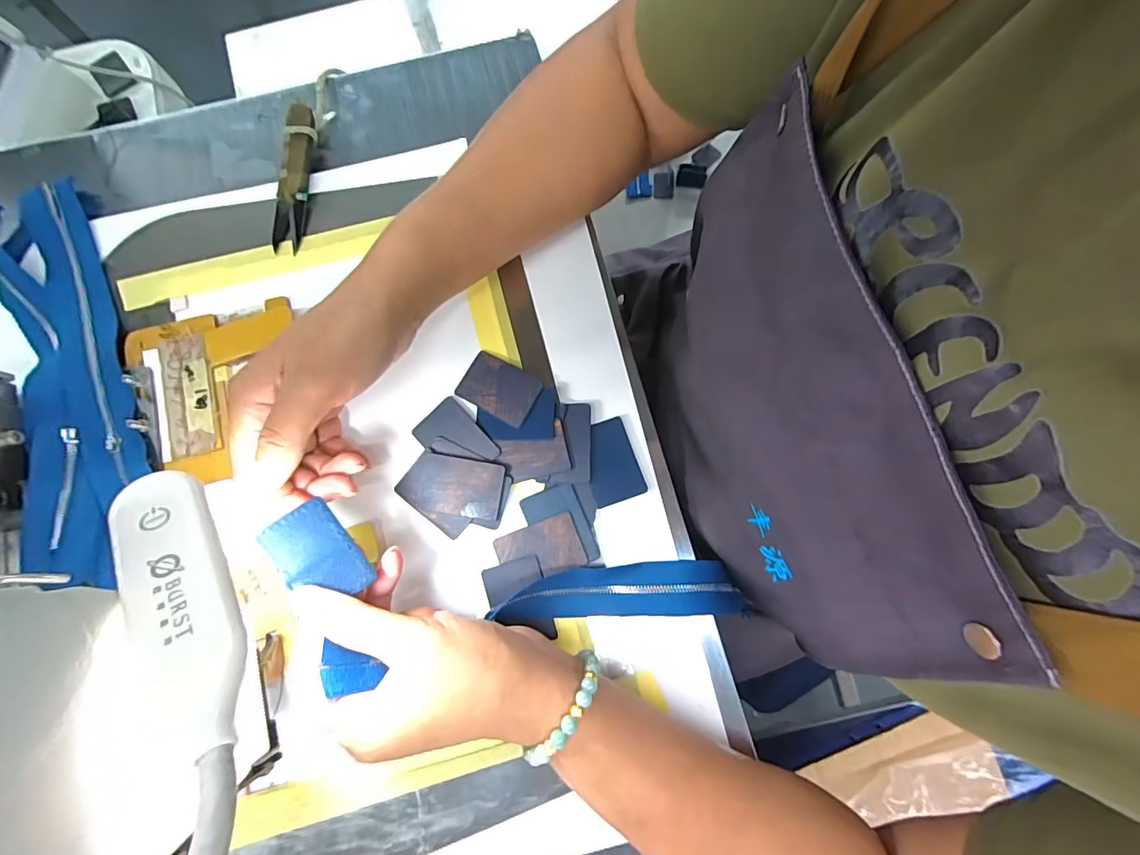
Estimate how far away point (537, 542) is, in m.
0.298
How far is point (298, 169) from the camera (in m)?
0.339
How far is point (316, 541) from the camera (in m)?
0.235
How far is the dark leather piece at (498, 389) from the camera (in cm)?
31.9
